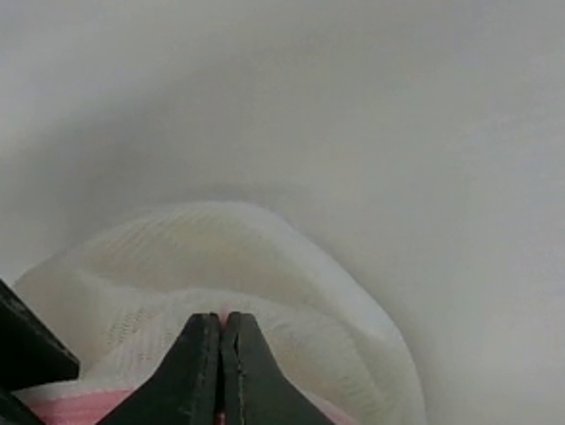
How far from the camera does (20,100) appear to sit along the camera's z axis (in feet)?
1.134

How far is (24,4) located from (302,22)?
14.1 centimetres

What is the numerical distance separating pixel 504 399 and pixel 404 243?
0.064 meters

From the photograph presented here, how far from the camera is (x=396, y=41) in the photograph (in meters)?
0.268

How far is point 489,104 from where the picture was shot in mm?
257

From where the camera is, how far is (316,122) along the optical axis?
284 mm

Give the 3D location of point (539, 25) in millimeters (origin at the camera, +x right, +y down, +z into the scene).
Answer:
(81, -59, 248)

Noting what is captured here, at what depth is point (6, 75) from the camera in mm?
348

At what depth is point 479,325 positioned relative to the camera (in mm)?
266

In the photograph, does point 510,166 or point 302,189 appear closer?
point 510,166

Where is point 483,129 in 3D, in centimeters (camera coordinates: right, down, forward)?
(6.7, -2.8, 25.9)

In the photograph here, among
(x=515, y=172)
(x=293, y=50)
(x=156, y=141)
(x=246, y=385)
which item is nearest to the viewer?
(x=246, y=385)

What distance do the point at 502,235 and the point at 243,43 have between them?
120 millimetres

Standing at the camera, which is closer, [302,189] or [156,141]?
[302,189]

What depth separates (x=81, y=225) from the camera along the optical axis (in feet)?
1.107

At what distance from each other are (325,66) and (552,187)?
0.294ft

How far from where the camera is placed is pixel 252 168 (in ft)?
0.975
